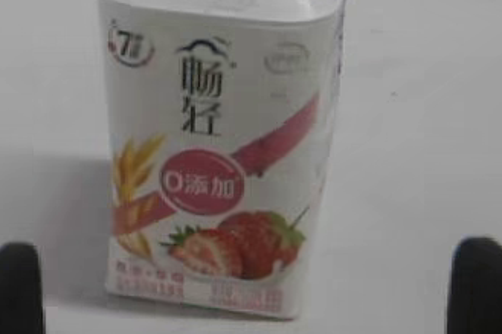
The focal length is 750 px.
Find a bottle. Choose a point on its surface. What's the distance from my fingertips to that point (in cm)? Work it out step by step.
Where the fingertips would meet: at (245, 295), depth: about 12.0 cm
Bottle: at (223, 145), depth: about 17.0 cm
Ahead = object depth - fingertip depth = 17.0 - 12.0 = 5.0 cm
Right of the fingertips: about -0.4 cm
Down from the fingertips: about -1.9 cm
Straight-line distance = sqrt(ahead^2 + right^2 + down^2) = sqrt(5.0^2 + (-0.4)^2 + (-1.9)^2) = 5.4 cm
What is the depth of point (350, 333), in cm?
19.6
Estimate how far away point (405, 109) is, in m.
0.28
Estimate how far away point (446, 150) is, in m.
0.27
